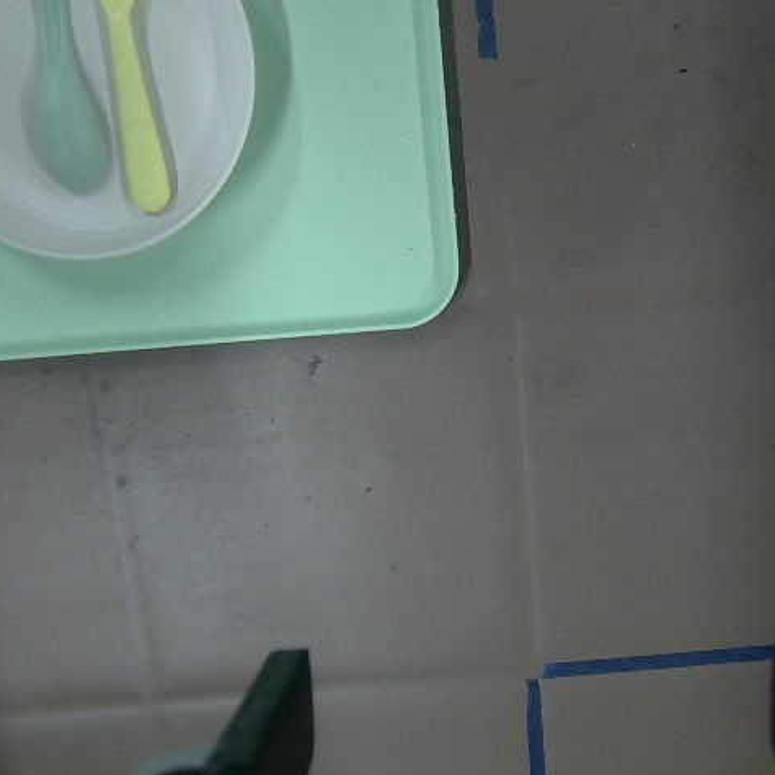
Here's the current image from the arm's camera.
**which way should the gripper go, right or left, to line up with the grey-green spoon at [70, 142]? Answer in JSON.**
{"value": "left"}

**Which way, right or left, must a person slide the slim pale-yellow plastic fork at [146, 163] in this image to put it in line with the gripper? Answer in JSON.**
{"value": "right"}

**Is your hand currently to the right of the rectangular mint-green tray at [327, 237]? Answer in JSON.**
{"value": true}

**Is 100 millimetres of forward travel enough to carry the fingertips beyond the point where they line up with the grey-green spoon at [70, 142]? Answer in JSON.**
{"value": false}

